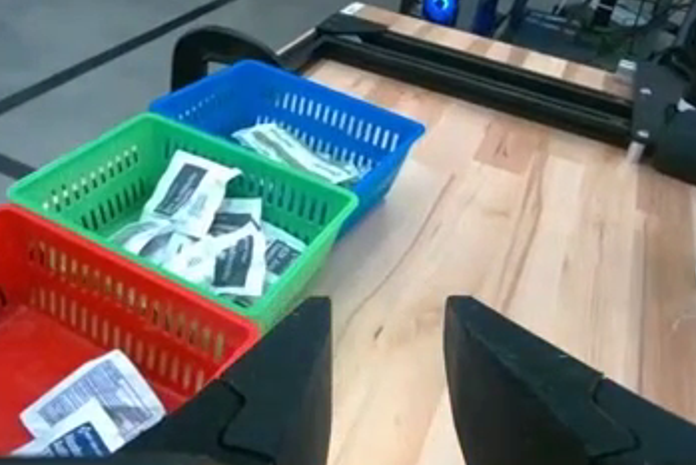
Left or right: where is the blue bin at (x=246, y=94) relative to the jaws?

left

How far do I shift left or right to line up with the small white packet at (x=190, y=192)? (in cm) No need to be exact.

9 cm to the left

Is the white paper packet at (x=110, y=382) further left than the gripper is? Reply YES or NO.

YES

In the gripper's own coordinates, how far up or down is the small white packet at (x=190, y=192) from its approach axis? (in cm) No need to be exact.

6 cm down

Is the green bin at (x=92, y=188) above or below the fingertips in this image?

above

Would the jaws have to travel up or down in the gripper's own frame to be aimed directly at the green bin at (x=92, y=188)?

down

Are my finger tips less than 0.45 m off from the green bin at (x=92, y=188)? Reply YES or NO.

YES

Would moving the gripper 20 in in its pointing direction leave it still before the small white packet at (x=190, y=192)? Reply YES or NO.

NO

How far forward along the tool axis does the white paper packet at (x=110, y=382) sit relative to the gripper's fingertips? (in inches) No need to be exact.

5 in

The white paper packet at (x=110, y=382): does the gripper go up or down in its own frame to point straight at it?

down

